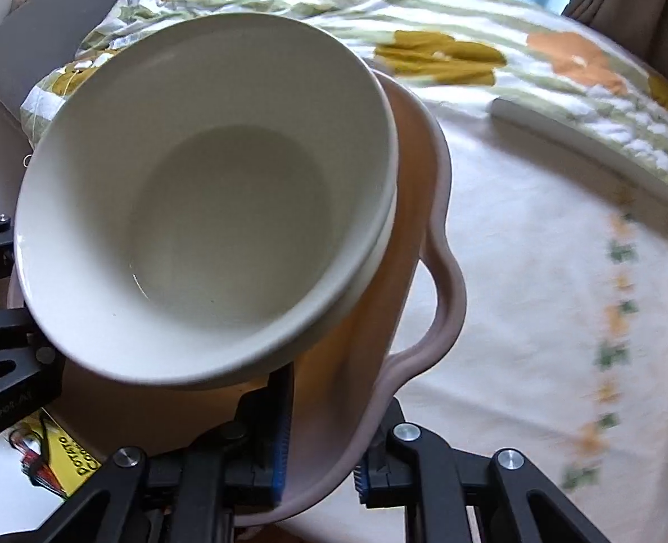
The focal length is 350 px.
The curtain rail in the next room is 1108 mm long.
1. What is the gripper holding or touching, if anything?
The rim of the pink dish
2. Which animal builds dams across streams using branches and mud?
The beaver
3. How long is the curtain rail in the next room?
1108 mm
4. Which is nearer in depth, the flowered quilt at (455, 46) or the point at (260, 299)?
the point at (260, 299)
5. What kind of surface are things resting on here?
A pale cloth decorated with small orange and green flowers.
6. Could you check which is nearer to the camera, the point at (87, 217) or the point at (574, 422)?
the point at (87, 217)
7. how far away is the flat white strip at (590, 147) from the camera in this shot
[cm]
26.8 cm
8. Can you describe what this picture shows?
A cream-white bowl sits in a pink dish with a looped handle, with black gripper jaws at the dish's rim and flower-patterned fabric behind.
